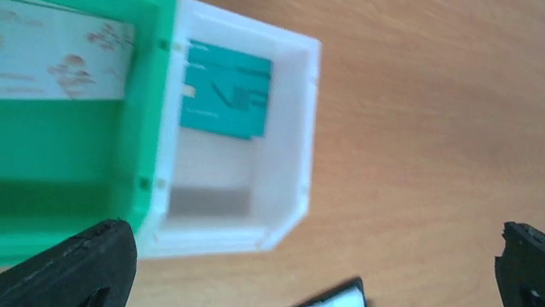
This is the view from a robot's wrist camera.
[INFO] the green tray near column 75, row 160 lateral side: Left.
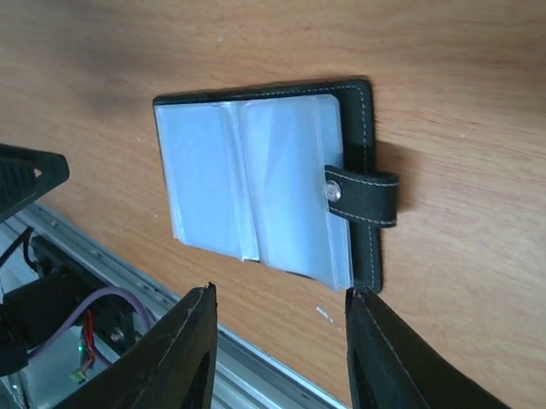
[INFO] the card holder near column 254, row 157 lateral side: Left.
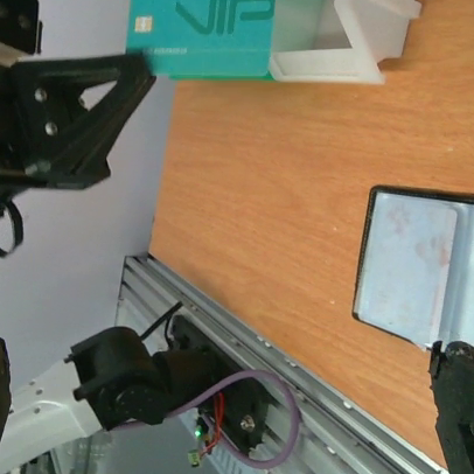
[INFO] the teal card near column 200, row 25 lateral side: Left.
